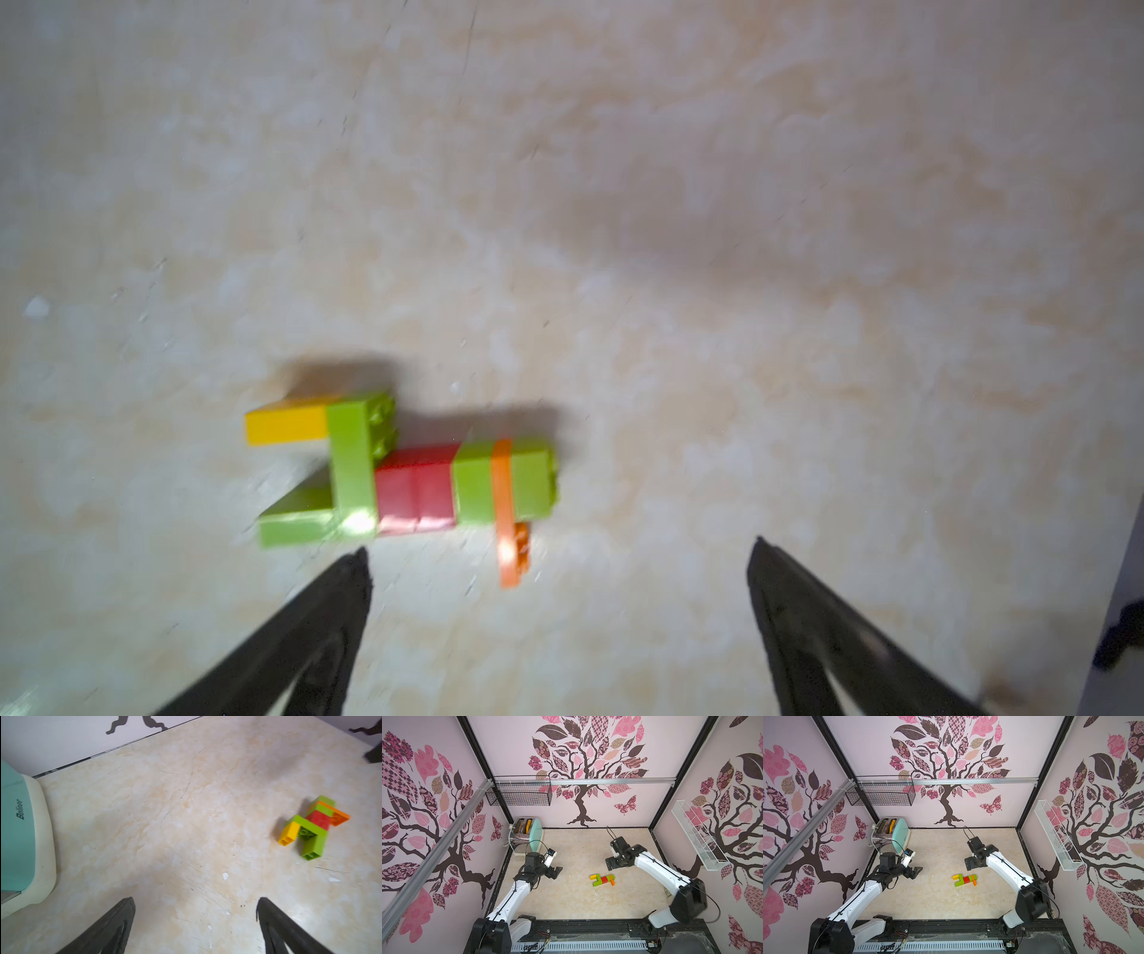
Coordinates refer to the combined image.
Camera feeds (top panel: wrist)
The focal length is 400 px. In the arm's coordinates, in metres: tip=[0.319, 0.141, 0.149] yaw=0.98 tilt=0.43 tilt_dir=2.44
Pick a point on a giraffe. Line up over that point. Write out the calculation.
Giraffe: pixel (402, 477)
Spot straight below the gripper: (549, 431)
Offset right in the image ~ -0.073 m
Offset up in the image ~ -0.014 m
Image right, in the arm's axes = (cos(yaw), sin(yaw)) = (cos(0.98), sin(0.98)) = (0.557, 0.830)
Image up, in the arm's axes = (-sin(yaw), cos(yaw)) = (-0.830, 0.557)
Move = offset right * image right + offset up * image up = -0.073 * (0.557, 0.830) + (-0.014) * (-0.830, 0.557) = (-0.029, -0.068) m
Target = tip + move = (0.319, 0.141) + (-0.029, -0.068) = (0.290, 0.073) m
Length of the move = sqrt((-0.029)**2 + (-0.068)**2) = 0.074 m
Already lined up (within 0.02 m)? 0.074 >= 0.02, so no
